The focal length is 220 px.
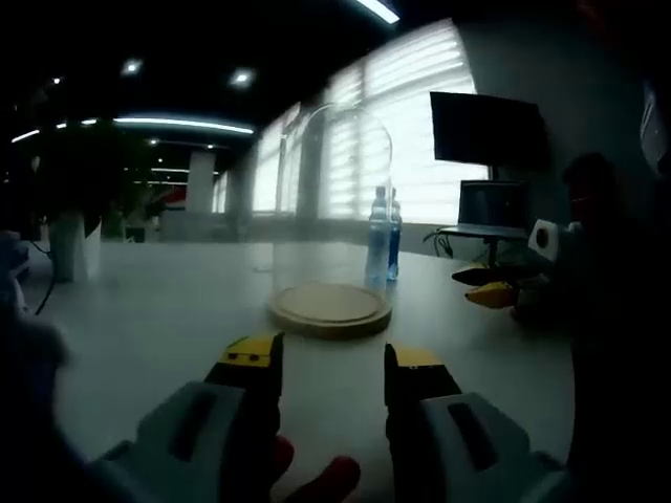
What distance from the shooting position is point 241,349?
8.9 cm

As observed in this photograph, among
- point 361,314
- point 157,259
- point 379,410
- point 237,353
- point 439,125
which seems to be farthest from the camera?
point 439,125

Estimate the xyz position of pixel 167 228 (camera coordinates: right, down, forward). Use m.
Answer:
(-0.873, -0.078, 0.865)

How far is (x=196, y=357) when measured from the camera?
0.489 feet

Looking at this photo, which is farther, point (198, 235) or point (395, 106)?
point (395, 106)

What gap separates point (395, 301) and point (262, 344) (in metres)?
0.306

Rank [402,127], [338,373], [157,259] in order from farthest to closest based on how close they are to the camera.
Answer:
[402,127] > [157,259] > [338,373]

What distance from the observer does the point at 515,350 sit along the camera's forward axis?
0.558 ft

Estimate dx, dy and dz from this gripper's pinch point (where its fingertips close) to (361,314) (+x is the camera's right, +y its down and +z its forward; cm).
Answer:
(2.7, 3.5, 13.4)

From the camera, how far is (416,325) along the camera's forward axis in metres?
0.267

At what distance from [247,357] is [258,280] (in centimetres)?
38.6

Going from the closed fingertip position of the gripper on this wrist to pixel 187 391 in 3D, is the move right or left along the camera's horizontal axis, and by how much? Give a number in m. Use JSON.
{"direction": "left", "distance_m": 0.048}

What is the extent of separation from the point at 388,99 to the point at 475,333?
75.90 inches

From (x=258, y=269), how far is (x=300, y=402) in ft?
1.525

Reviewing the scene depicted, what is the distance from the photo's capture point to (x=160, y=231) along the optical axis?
0.845 m

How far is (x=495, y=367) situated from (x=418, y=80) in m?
1.892

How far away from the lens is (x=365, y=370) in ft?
0.556

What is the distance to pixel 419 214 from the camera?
144.7cm

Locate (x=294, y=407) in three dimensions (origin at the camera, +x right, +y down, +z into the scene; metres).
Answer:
(-0.032, 0.110, 0.118)

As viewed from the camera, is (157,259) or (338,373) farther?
(157,259)

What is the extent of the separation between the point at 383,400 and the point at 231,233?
3.736 ft

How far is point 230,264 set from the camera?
57.6 cm

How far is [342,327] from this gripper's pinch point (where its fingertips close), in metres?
0.111

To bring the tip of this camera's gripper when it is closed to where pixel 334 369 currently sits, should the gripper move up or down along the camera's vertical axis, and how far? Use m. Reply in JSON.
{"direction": "down", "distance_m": 0.057}

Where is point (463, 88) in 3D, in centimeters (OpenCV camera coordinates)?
(83.0, -105.1, 104.8)

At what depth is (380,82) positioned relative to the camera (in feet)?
5.328

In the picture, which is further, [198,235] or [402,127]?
[402,127]
